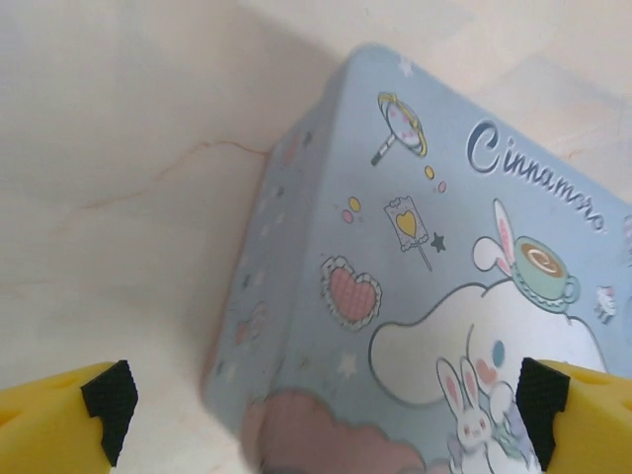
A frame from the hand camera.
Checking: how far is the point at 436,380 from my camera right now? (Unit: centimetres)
Approximately 10.8 centimetres
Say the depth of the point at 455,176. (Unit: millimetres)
Approximately 125 millimetres
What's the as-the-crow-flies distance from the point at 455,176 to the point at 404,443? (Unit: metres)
Approximately 0.080 metres
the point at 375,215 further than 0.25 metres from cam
No
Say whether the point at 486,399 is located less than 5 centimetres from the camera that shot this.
No
